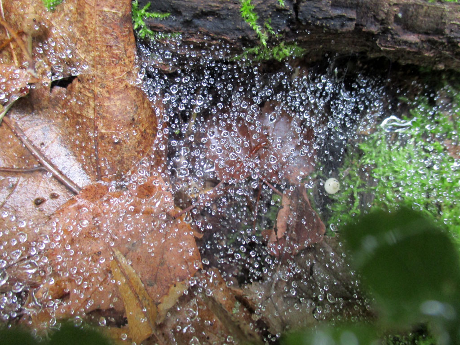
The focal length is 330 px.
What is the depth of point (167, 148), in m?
0.123
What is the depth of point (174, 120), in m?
0.125
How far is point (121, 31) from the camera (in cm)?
10.6
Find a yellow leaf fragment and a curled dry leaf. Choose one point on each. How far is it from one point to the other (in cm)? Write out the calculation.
Yellow leaf fragment: at (170, 300), depth ~ 11.2 cm
Curled dry leaf: at (118, 231), depth ~ 11.2 cm
Difference across the image ~ 2.9 cm
Depth difference = 11.2 - 11.2 = 0.0 cm
Straight-line distance = sqrt(difference across the image**2 + depth difference**2) = sqrt(2.9**2 + 0.0**2) = 2.9 cm
